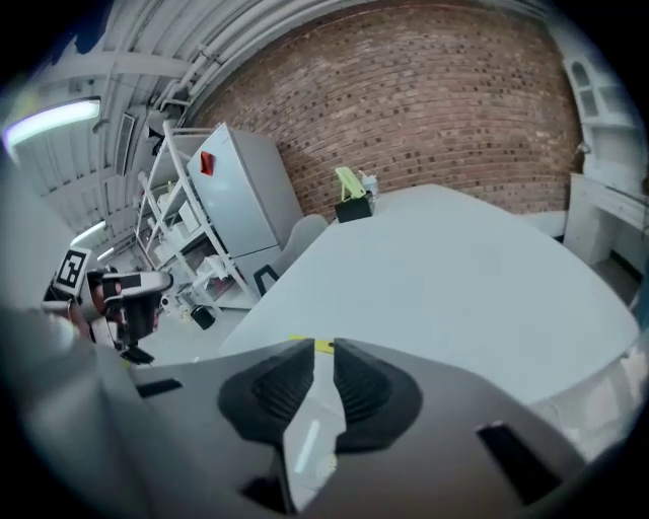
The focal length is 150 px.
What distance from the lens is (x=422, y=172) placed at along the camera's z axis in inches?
38.58

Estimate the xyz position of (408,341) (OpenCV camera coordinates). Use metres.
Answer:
(0.089, 0.084, 0.141)

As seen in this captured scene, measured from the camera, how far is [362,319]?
18.7 cm

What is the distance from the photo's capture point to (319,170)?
1207 millimetres

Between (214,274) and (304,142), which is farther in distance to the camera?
(214,274)

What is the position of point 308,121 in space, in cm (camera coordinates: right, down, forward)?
(-12.9, -117.3, 100.1)

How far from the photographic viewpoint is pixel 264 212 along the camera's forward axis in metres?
0.892

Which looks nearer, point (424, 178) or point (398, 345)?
point (398, 345)

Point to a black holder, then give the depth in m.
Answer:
(353, 210), 0.592 m

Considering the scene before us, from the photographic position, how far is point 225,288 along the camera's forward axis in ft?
6.767

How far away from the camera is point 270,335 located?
0.212 metres

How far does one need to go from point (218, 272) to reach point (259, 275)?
0.652 meters

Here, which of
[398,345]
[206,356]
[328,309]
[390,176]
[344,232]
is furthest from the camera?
[206,356]

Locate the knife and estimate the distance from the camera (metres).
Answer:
[322, 346], 0.170 metres

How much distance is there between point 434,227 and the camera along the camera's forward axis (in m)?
0.334

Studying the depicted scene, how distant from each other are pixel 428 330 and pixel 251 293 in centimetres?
144.1

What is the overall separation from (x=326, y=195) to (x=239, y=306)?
148.3cm

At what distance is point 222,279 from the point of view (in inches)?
44.85

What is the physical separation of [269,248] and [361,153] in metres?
1.021
